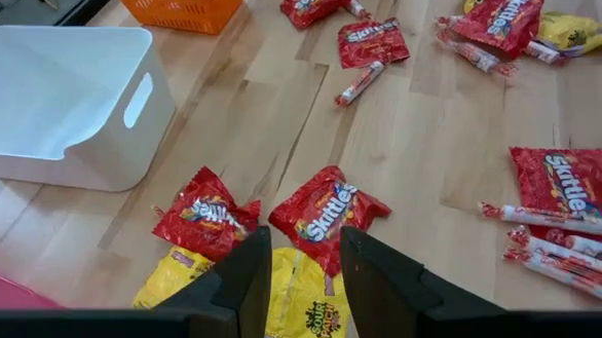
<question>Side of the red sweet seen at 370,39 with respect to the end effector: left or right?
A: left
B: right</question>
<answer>B</answer>
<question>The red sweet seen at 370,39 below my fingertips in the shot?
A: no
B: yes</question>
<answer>A</answer>
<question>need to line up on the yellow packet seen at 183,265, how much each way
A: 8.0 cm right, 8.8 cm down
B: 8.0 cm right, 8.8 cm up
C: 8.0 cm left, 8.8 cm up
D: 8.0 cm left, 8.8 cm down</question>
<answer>D</answer>
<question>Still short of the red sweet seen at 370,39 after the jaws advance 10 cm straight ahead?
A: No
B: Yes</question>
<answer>B</answer>
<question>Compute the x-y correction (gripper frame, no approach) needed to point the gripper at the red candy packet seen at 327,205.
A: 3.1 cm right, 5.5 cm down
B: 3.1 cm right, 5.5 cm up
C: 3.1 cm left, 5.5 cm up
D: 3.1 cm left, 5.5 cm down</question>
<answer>A</answer>
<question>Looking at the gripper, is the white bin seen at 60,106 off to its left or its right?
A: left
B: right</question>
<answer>A</answer>
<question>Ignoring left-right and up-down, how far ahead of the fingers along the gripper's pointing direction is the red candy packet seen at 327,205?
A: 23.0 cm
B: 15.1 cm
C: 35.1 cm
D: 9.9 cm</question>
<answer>B</answer>
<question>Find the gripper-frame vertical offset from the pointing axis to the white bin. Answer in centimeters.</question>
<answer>0.9 cm up.</answer>
